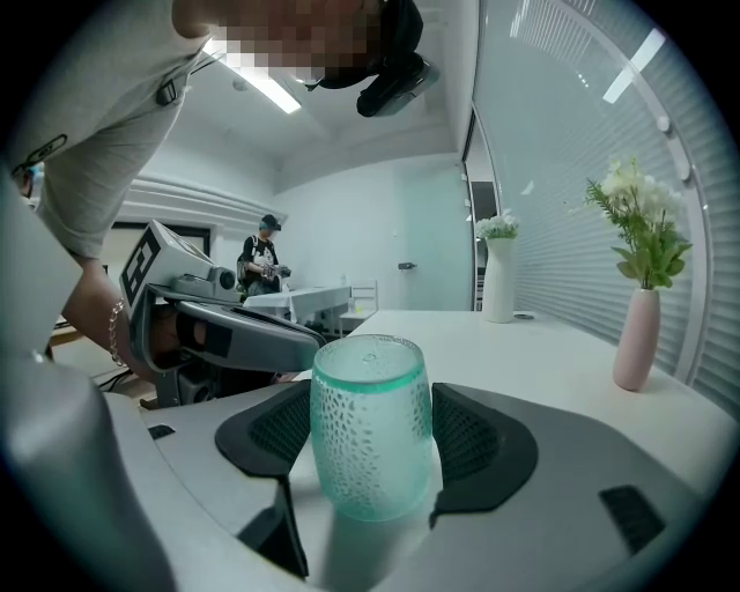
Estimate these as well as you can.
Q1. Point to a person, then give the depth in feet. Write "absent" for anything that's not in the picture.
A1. (x=265, y=272), 6 feet

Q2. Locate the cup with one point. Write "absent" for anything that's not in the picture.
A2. (x=371, y=439)

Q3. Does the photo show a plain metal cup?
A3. no

